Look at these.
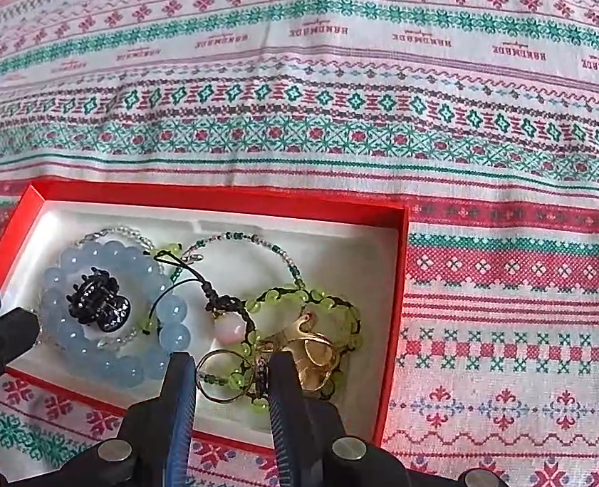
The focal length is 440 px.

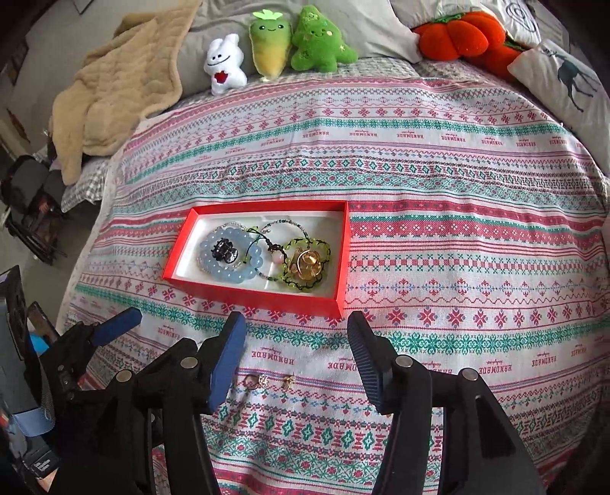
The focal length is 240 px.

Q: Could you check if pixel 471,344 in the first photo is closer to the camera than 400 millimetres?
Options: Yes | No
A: Yes
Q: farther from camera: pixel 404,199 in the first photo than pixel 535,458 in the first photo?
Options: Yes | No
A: Yes
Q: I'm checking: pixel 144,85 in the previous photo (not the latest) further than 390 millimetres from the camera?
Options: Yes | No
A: No
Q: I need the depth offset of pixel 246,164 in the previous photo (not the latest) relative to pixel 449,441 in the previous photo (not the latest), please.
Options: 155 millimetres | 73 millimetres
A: 73 millimetres
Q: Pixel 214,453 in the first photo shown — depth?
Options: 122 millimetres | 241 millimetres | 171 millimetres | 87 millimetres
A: 171 millimetres
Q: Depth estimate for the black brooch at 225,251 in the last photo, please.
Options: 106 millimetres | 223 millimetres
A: 223 millimetres
